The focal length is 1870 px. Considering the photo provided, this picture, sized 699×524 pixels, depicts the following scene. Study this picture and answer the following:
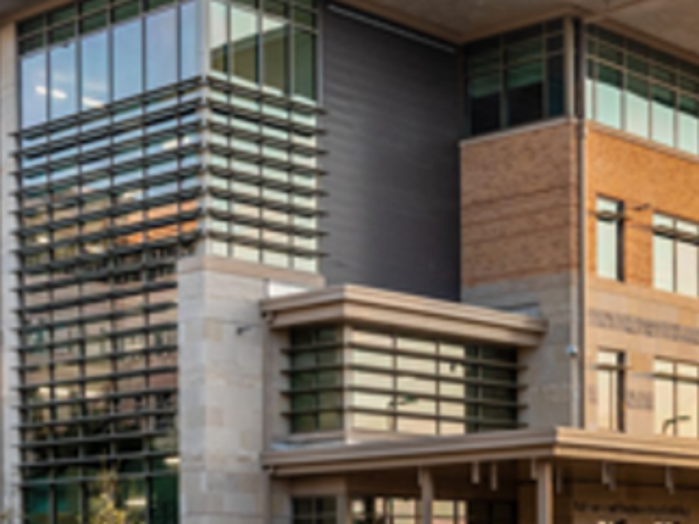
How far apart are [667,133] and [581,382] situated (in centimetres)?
900

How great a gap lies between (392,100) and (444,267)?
4.89 meters

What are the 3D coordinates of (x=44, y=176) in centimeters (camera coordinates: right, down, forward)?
(-804, -225, 4930)

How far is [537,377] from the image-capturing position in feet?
162

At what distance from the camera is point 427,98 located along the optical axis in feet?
169

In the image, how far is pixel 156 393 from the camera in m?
45.4

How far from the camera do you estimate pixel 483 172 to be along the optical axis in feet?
168

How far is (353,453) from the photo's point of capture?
4286 cm

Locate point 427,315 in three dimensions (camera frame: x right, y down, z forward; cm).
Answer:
(194, 132, 4638)

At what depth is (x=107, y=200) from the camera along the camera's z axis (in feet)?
155

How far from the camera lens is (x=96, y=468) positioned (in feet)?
154

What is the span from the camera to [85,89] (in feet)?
158

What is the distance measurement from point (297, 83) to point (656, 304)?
1232cm

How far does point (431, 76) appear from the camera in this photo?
51.7 metres

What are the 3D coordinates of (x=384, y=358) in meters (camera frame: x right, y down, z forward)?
(0.85, 2.37, 45.91)

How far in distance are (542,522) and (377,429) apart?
5920mm

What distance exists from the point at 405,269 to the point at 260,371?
21.2 feet

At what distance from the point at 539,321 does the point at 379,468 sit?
25.8 feet
